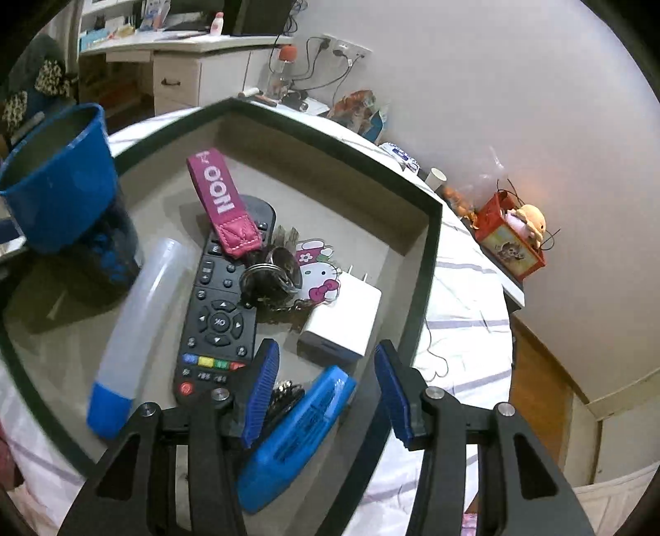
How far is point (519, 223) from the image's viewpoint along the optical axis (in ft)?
2.485

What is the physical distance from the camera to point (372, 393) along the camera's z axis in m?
0.135

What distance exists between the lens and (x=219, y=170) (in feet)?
0.491

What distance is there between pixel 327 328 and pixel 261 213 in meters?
0.095

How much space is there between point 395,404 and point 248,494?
90mm

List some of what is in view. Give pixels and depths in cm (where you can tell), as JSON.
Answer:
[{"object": "pink strap", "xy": [225, 202], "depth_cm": 15.0}, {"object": "dark-rimmed tray", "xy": [429, 264], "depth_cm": 17.2}, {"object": "black remote", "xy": [223, 305], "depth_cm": 13.9}, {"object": "plush toy", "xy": [533, 218], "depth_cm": 73.6}, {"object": "blue cap", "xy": [111, 410]}, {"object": "blue steel cup", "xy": [62, 182]}]

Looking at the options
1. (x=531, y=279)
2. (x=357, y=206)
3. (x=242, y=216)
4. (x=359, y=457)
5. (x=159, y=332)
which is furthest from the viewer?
(x=531, y=279)

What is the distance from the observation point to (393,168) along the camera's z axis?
313 millimetres

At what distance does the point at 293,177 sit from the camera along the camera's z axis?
230 millimetres

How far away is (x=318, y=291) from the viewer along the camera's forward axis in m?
0.153

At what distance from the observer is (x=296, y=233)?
19.5 centimetres

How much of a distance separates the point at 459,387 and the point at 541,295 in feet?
4.759

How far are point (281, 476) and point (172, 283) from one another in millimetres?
125

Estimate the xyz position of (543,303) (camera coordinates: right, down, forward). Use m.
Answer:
(1.303, 0.122, 1.100)

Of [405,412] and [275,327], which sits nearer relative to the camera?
[405,412]

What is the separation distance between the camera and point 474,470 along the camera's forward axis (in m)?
0.146

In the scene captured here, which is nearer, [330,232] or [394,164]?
[330,232]

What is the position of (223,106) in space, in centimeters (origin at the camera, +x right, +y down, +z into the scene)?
(-9.8, -17.1, 18.9)
